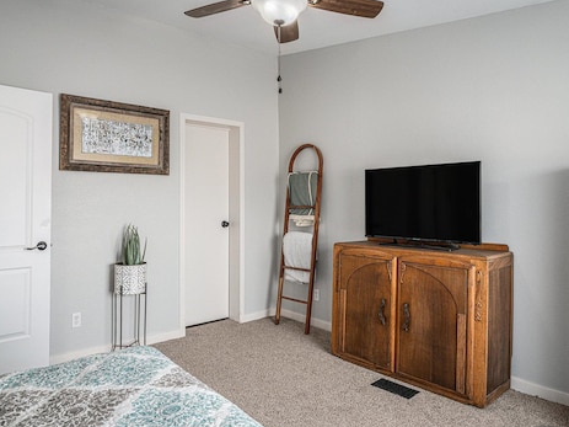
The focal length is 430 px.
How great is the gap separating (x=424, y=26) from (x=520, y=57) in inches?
31.4

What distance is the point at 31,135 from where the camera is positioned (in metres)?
2.90

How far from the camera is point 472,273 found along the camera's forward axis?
102 inches

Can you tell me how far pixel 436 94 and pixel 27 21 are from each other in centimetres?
302

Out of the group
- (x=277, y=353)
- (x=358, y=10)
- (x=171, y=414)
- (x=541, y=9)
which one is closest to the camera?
(x=171, y=414)

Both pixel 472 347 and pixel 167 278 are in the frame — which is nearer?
pixel 472 347

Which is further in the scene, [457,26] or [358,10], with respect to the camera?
[457,26]

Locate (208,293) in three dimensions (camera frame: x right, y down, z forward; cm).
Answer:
(-77, 81, 430)

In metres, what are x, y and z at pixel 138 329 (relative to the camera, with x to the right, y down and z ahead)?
(-1.22, 0.96, 3.55)

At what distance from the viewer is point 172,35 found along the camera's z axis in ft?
12.2

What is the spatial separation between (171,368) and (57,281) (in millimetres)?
1889

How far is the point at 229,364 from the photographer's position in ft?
10.7

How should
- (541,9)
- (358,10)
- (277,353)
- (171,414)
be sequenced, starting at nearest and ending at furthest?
(171,414) → (358,10) → (541,9) → (277,353)

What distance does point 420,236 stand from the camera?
309 cm

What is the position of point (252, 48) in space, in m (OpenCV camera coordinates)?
(-0.32, -1.64, 4.24)

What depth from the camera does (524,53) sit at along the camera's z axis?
285 cm

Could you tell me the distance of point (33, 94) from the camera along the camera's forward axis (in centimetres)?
292

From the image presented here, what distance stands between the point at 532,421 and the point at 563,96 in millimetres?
1977

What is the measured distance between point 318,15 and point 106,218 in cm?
230

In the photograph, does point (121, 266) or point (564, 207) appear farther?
point (121, 266)

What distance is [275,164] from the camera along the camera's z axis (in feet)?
15.0

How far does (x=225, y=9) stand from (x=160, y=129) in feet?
4.95

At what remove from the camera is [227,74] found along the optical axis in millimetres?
4117
